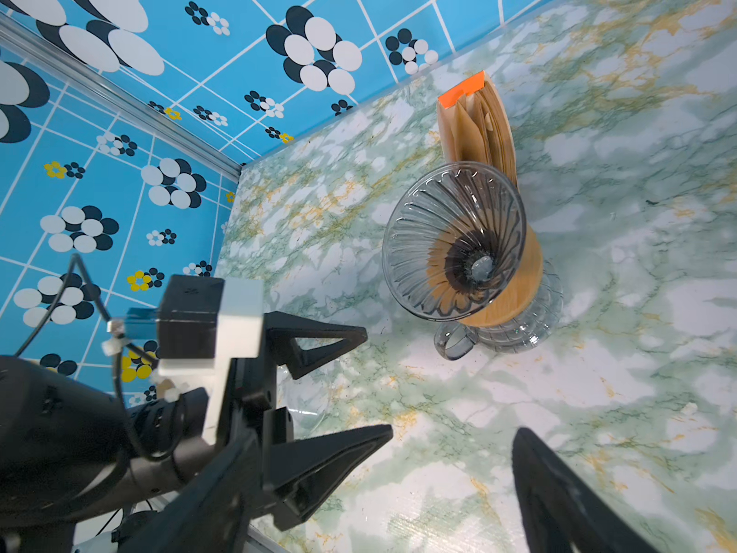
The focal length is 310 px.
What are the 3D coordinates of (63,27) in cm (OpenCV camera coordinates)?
(-58.4, -44.7, 61.8)

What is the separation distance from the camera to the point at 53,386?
0.542 ft

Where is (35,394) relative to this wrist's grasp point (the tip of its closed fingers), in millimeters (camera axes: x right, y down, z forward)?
(-160, 3, 60)

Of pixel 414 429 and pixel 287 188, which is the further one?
pixel 287 188

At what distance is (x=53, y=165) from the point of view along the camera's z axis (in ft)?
2.185

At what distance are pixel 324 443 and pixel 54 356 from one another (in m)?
0.753

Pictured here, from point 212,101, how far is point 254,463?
0.841 metres

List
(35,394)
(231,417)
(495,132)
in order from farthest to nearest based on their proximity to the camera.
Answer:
1. (495,132)
2. (231,417)
3. (35,394)

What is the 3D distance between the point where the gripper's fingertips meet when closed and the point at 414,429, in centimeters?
30.2

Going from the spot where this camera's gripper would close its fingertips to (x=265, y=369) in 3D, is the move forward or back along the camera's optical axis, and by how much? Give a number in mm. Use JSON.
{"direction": "forward", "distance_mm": 126}

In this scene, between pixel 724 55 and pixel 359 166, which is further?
pixel 359 166

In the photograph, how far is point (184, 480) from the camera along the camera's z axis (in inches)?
8.14

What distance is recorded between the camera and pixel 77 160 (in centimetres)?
69.4

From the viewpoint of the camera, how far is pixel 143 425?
0.211 m

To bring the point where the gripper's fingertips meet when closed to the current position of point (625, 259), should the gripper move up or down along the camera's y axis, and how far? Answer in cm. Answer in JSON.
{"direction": "up", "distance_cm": 6.4}

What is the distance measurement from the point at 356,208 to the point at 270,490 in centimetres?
43.6

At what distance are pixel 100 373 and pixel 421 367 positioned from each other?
2.366 ft

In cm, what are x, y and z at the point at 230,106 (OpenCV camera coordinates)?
(-32.5, -37.9, 74.0)

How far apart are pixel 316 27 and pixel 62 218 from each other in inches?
24.83

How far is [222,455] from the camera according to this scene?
0.260 feet

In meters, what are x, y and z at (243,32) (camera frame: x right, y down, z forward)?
(-0.228, -0.422, 0.571)

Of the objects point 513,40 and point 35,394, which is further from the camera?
point 513,40

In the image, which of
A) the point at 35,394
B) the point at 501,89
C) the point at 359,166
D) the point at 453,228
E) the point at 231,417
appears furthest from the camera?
the point at 359,166

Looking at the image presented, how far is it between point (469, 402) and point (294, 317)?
21.3 centimetres

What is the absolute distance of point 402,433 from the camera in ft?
1.231

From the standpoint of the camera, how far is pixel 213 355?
0.160 meters

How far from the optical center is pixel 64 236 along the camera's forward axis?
0.671 metres
